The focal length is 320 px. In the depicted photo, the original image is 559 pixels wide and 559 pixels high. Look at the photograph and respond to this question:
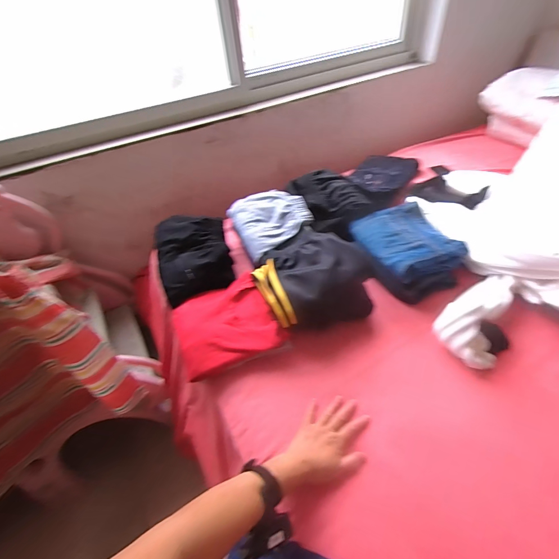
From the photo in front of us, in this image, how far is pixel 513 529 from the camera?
45.9 centimetres

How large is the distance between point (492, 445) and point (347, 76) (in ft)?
4.70

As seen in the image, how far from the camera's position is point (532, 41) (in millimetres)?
1462

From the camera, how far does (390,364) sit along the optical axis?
666 mm

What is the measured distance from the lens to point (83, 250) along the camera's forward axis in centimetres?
96.8

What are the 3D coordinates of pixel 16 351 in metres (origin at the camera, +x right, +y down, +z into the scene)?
(-0.514, 0.141, 0.634)

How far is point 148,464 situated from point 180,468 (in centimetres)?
10.1

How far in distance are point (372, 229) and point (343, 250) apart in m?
0.17

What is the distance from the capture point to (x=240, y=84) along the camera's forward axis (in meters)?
1.08

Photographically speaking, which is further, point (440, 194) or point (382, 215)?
point (440, 194)

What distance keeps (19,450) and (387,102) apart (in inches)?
64.67

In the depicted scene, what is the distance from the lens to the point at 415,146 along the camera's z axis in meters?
1.45

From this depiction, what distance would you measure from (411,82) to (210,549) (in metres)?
1.64

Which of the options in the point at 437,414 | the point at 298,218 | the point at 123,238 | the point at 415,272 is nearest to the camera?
the point at 437,414

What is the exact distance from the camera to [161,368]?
904 millimetres

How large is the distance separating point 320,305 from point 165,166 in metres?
0.74

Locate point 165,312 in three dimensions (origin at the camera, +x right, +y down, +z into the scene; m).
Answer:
(-0.305, 0.088, 0.871)

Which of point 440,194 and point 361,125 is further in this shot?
point 361,125

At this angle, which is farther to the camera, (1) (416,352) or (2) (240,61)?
(2) (240,61)

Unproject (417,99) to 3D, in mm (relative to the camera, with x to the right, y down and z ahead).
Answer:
(598, -781, 1413)

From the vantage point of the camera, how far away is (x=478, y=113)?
154.0 centimetres

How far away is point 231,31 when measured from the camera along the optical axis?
970mm

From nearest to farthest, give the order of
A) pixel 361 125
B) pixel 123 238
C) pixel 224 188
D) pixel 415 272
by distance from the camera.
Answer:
pixel 415 272 < pixel 123 238 < pixel 224 188 < pixel 361 125
